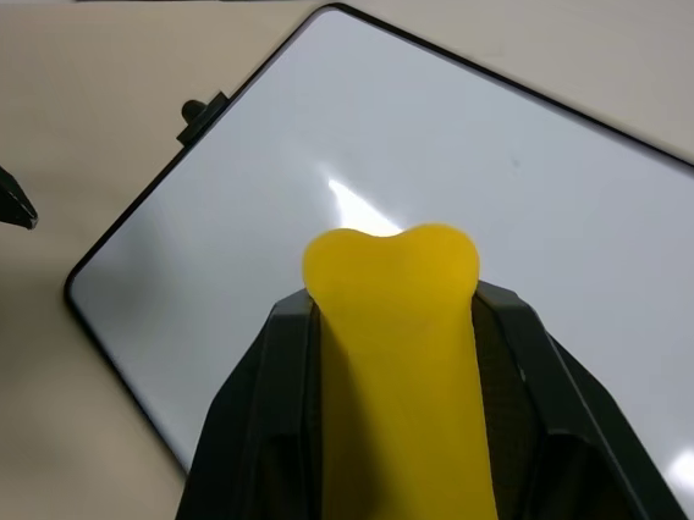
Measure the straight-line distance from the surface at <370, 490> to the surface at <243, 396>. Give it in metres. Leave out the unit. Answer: 0.029
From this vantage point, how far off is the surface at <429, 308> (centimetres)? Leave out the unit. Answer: 9.0
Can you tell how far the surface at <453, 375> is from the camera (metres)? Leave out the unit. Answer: 0.086
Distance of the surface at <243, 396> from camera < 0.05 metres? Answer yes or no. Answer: No
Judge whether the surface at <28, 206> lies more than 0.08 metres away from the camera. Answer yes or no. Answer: Yes
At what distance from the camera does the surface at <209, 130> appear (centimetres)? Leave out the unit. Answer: 22.4
